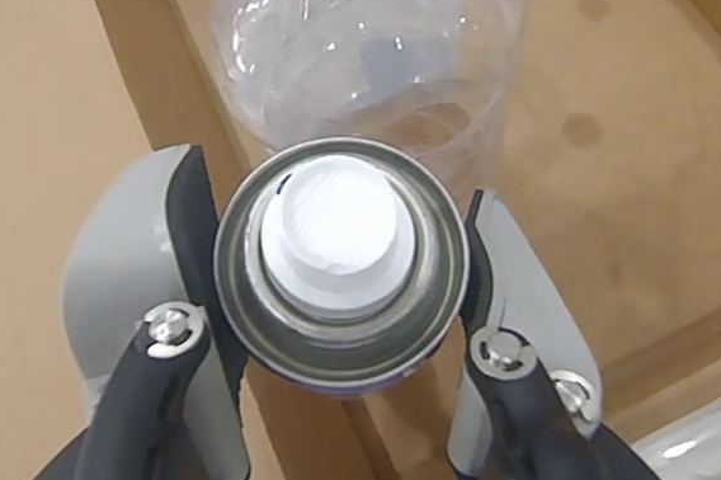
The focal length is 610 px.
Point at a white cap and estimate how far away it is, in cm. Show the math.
Location: (337, 231)
Edges: (278, 191), (402, 286)
Size in pixels = sqrt((402 - 278)^2 + (286 - 191)^2) = 156 px
True size ≈ 2.8 cm
Distance from the camera = focal length * true size / size in pixels = 610 * 2.8 / 156 = 10.9 cm
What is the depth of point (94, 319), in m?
0.108
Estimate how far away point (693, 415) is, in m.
0.127
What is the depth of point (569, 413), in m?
0.085
